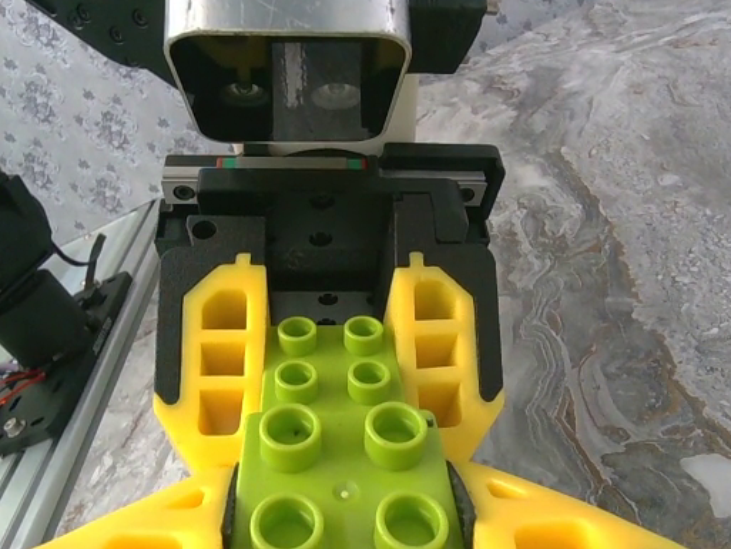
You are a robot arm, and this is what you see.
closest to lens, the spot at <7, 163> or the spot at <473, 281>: The spot at <473, 281>.
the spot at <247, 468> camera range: 3 inches.
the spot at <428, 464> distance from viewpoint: 3 inches.
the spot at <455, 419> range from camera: 5 inches.
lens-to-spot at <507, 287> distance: 11 inches.
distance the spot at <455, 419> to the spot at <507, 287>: 6 inches.
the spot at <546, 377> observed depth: 9 inches.
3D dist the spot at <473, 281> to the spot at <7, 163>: 28 inches.
